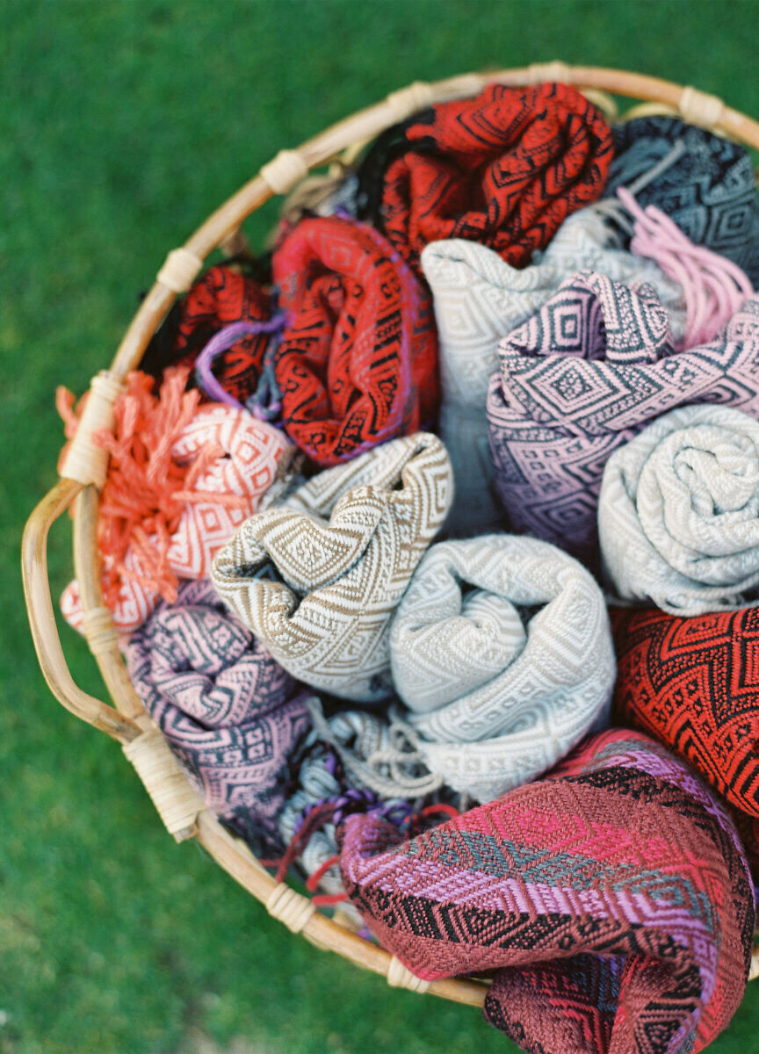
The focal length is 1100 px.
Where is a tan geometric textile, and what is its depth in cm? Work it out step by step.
Position in the image: (339, 563)
Edges: (276, 660), (423, 432)
Span in pixels = sqrt((423 - 276)^2 + (660 - 432)^2) = 271 px
Real span: about 14.2 cm
Distance = focal length * real span / span in pixels = 1100 * 14.2 / 271 = 57.6 cm
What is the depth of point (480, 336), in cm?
61.9
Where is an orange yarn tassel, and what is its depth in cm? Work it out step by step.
Position in the image: (147, 478)
Edges: (142, 583), (148, 376)
Span in pixels = sqrt((148 - 142)^2 + (583 - 376)^2) = 207 px
Real span: about 11.9 cm
Distance = focal length * real span / span in pixels = 1100 * 11.9 / 207 = 63.2 cm
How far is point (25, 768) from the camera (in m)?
0.830
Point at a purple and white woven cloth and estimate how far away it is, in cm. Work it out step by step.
Position in the image: (222, 708)
Edges: (174, 602), (281, 845)
Span in pixels = sqrt((281 - 174)^2 + (845 - 602)^2) = 266 px
Real span: about 15.0 cm
Distance = focal length * real span / span in pixels = 1100 * 15.0 / 266 = 62.0 cm
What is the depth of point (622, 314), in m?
0.578
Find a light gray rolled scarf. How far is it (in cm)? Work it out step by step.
Position in the image: (491, 316)
Edges: (447, 528), (583, 209)
Span in pixels = sqrt((583 - 447)^2 + (528 - 209)^2) = 347 px
Real span: about 20.0 cm
Distance = focal length * real span / span in pixels = 1100 * 20.0 / 347 = 63.4 cm
